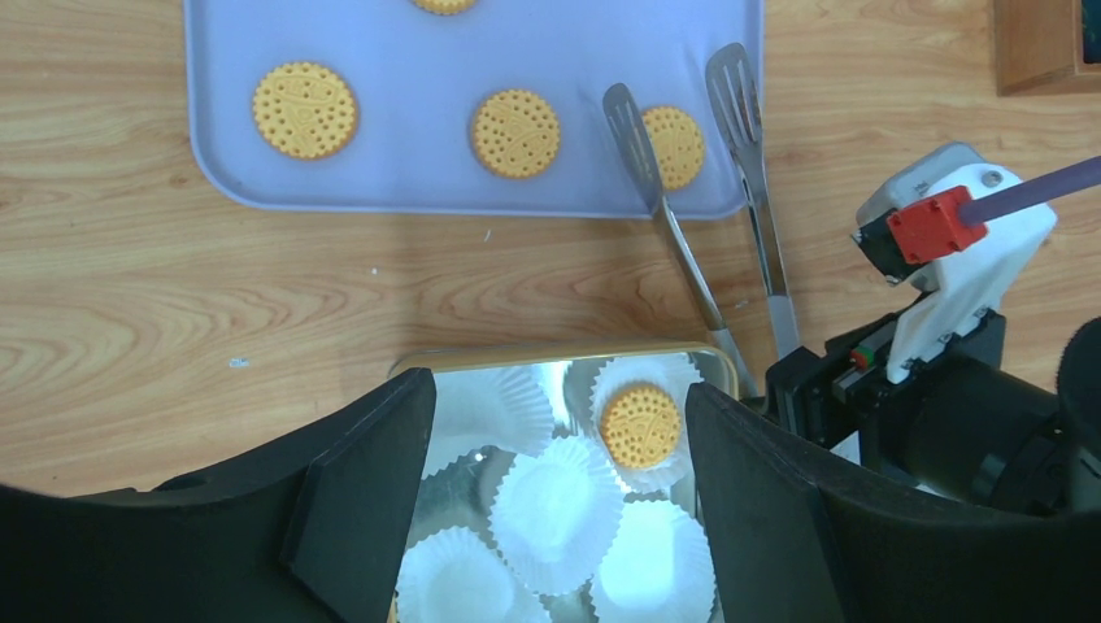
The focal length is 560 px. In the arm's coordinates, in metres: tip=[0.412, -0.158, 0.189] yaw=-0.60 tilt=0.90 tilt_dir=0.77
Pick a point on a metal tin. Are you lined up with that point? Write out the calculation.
Metal tin: pixel (545, 354)
Going straight down, the gripper lands at: (495, 354)
Gap right in the image ≈ 0.025 m
Gap up in the image ≈ 0.000 m
Image right, in the arm's axes = (cos(yaw), sin(yaw)) = (cos(-0.60), sin(-0.60)) = (0.825, -0.565)
Image up, in the arm's axes = (-sin(yaw), cos(yaw)) = (0.565, 0.825)
Move = gap right × image right + gap up × image up = 0.025 × (0.825, -0.565) + 0.000 × (0.565, 0.825) = (0.021, -0.014) m
Target = tip + move = (0.412, -0.158) + (0.021, -0.014) = (0.433, -0.172) m
Length of the move = √(0.021² + (-0.014)²) = 0.025 m
Lined up (within 0.02 m)? 0.025 ≥ 0.02, so no
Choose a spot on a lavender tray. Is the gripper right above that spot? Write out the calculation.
Lavender tray: pixel (390, 169)
Going straight down, the gripper lands at: (495, 354)
Gap right in the image ≈ -0.052 m
Gap up in the image ≈ 0.096 m
Image right, in the arm's axes = (cos(yaw), sin(yaw)) = (cos(-0.60), sin(-0.60)) = (0.825, -0.565)
Image up, in the arm's axes = (-sin(yaw), cos(yaw)) = (0.565, 0.825)
Move = gap right × image right + gap up × image up = -0.052 × (0.825, -0.565) + 0.096 × (0.565, 0.825) = (0.011, 0.109) m
Target = tip + move = (0.412, -0.158) + (0.011, 0.109) = (0.423, -0.049) m
Length of the move = √(0.011² + 0.109²) = 0.110 m
Lined up (within 0.02 m)? 0.110 ≥ 0.02, so no
